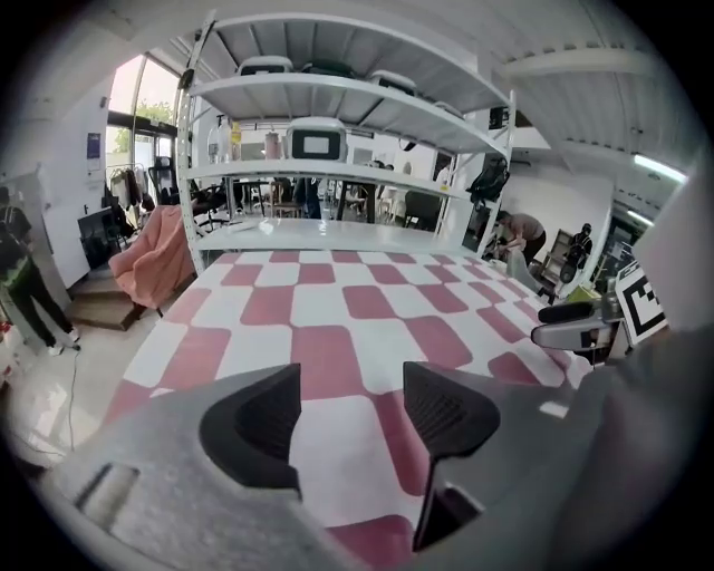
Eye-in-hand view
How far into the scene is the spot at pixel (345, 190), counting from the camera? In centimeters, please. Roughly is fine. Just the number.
167
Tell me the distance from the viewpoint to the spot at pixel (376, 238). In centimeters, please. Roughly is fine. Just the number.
107
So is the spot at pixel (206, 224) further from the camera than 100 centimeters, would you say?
Yes
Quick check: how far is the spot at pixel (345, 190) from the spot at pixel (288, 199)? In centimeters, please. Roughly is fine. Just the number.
162
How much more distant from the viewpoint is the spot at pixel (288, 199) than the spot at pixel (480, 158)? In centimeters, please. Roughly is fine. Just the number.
158
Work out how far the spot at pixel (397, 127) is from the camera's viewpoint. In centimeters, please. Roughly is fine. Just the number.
99
